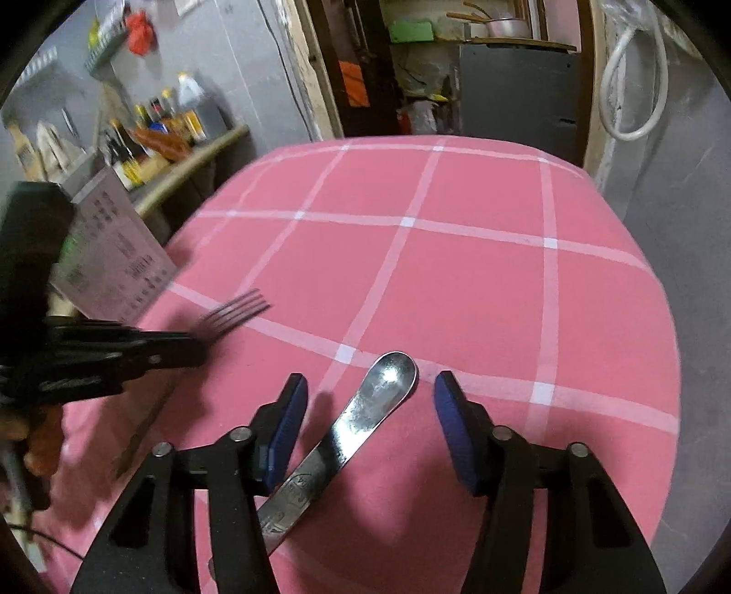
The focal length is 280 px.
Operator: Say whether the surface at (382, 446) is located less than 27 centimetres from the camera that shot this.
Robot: Yep.
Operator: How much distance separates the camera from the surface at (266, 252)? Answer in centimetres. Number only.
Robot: 22
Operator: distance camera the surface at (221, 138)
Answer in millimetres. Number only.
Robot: 591
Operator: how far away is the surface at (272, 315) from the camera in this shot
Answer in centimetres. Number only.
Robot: 17
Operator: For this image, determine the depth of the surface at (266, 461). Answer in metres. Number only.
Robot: 0.07
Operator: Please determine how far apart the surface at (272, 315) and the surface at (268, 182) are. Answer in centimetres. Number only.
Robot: 19
